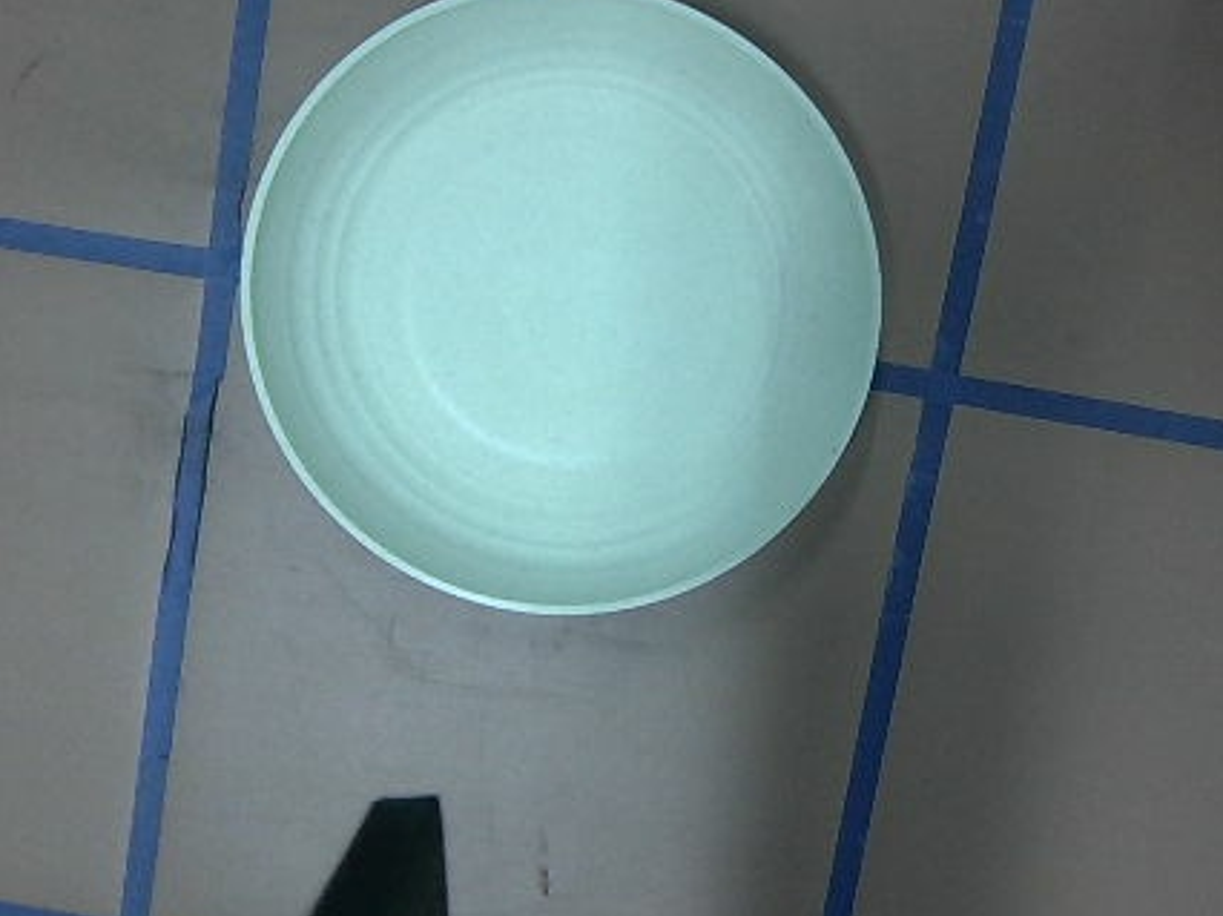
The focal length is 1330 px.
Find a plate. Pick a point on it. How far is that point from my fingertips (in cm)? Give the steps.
Where the fingertips would meet: pixel (842, 823), depth ≈ 16.0 cm
Plate: pixel (564, 262), depth ≈ 43.9 cm
Forward = object depth − fingertip depth = 43.9 − 16.0 = 27.9 cm
Right of the fingertips ≈ -7.2 cm
Down from the fingertips ≈ -8.4 cm
Distance = √(forward² + right² + down²) = √(27.9² + (-7.2)² + (-8.4)²) = 30.0 cm
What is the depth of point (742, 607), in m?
0.46
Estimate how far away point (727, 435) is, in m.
0.45
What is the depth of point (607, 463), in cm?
44.7
